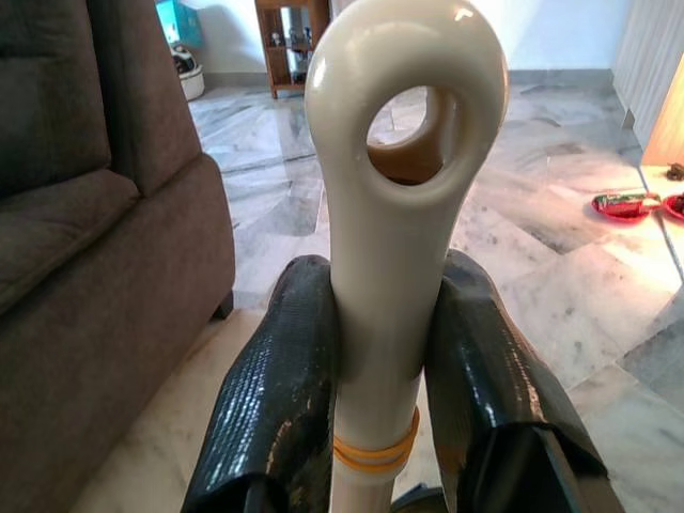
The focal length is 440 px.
(1) how about the surface at (x=588, y=234), is it farther than 31 inches from the camera
Yes or no?
Solution: Yes.
(2) Distance from the surface at (x=583, y=325) to the broom handle at (x=402, y=213)? Give it in inches.
Solution: About 43.9 inches.
(3) Depth to the surface at (x=173, y=442), please. Give it in inches.
Solution: About 34.7 inches.
(4) Work out how far the broom handle at (x=402, y=213) is from the camera's viewpoint. Give it in inches.
Solution: About 2.5 inches.
(5) So how far away from us is the surface at (x=177, y=448) in this picture? Give it in inches.
Solution: About 34.3 inches.
(6) I want to know how far the surface at (x=181, y=112) is from the camera. Give it in inches.
Solution: About 32.7 inches.
(7) Distance of the surface at (x=583, y=325) from the lens? Give it in inches.
Solution: About 40.2 inches.
(8) the surface at (x=157, y=198) further from lens than the surface at (x=632, y=212)
Yes or no?
Solution: No.
